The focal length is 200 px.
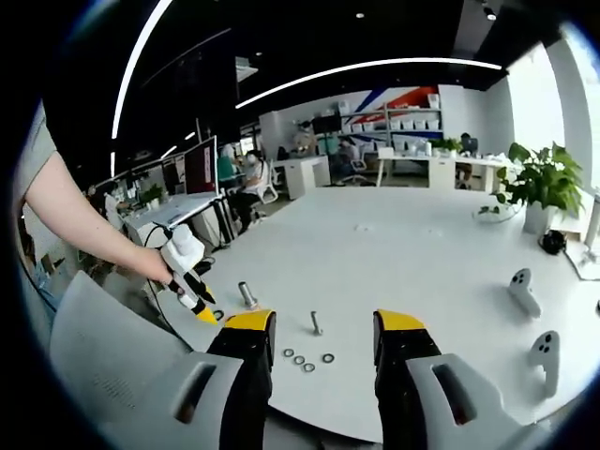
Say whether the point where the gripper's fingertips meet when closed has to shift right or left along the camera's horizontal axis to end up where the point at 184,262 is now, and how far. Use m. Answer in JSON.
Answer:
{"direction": "left", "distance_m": 0.240}

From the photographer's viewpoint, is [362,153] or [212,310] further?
[362,153]

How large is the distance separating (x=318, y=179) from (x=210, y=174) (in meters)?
3.715

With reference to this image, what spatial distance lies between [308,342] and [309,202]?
0.818 meters

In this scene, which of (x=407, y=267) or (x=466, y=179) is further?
(x=466, y=179)

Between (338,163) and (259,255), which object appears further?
(338,163)

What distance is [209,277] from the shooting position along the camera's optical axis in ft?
1.712

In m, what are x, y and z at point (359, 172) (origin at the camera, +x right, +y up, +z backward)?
(1.107, 1.379, -4.870)

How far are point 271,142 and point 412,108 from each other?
4.717 m

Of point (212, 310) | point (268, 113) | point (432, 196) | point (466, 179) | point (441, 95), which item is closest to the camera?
point (212, 310)

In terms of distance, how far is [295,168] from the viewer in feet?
12.571

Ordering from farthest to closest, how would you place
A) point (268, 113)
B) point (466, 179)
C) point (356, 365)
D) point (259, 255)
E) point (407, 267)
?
point (268, 113) → point (466, 179) → point (259, 255) → point (407, 267) → point (356, 365)

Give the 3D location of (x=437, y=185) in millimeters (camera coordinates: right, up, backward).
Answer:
(1847, 624, -2588)

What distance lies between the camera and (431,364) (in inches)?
1.97

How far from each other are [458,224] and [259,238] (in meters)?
0.737

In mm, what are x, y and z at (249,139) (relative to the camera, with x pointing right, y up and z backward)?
(-2376, 3117, -6375)

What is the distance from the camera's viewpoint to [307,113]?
19.175 ft

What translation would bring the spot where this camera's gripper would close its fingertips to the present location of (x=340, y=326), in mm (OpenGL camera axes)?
(32, -123, -191)

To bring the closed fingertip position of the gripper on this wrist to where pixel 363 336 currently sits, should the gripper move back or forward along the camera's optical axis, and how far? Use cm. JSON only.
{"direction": "forward", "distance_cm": 16.3}

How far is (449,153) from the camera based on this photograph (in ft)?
8.617

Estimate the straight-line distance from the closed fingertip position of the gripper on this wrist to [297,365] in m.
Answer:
0.211

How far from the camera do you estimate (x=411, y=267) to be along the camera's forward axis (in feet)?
1.422

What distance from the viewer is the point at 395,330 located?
0.081 metres

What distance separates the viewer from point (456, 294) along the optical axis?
317mm

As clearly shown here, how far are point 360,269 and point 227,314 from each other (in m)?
0.330

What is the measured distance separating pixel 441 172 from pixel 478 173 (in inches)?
82.17

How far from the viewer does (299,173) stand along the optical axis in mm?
3837
